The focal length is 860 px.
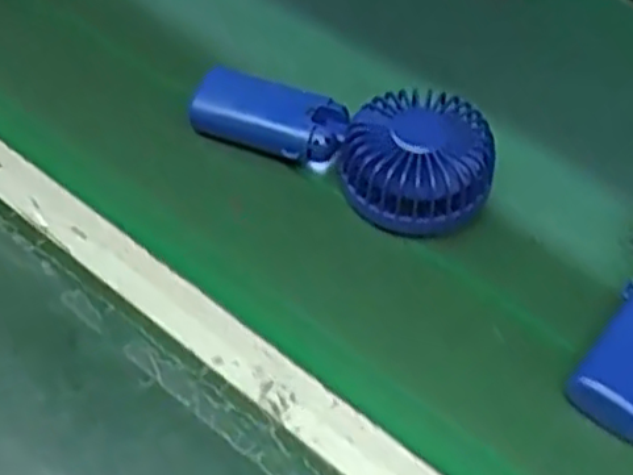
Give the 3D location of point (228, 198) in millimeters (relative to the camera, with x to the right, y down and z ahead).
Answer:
(-57, -25, 547)

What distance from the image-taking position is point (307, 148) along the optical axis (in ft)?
1.674

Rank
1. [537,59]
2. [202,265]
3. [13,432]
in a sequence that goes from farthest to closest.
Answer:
[537,59], [202,265], [13,432]

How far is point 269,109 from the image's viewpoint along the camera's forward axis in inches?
20.24

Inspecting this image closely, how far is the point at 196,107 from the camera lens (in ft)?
1.693

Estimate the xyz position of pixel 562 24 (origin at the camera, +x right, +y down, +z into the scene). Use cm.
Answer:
(19.6, -17.0, 69.5)

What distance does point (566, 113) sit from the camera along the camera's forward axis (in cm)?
74.6

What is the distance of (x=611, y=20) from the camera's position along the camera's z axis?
68.9cm

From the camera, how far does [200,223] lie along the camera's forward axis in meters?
0.565

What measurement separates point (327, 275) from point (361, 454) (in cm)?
13.1

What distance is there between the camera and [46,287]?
0.445m

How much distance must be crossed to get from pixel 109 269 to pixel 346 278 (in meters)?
0.138

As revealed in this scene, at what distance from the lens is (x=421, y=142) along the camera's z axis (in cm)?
49.3

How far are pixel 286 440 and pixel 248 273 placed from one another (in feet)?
0.523

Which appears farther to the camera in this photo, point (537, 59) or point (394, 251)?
point (537, 59)

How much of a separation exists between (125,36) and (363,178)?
1.083 ft

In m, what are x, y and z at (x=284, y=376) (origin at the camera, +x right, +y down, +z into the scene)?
(-0.016, 0.071, 0.436)

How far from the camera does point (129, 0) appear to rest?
2.312 ft

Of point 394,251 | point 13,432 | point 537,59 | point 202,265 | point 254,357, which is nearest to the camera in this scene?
point 13,432

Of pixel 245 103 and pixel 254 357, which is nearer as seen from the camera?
pixel 254 357

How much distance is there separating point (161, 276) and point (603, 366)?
23.4cm

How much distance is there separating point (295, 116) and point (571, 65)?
311 mm
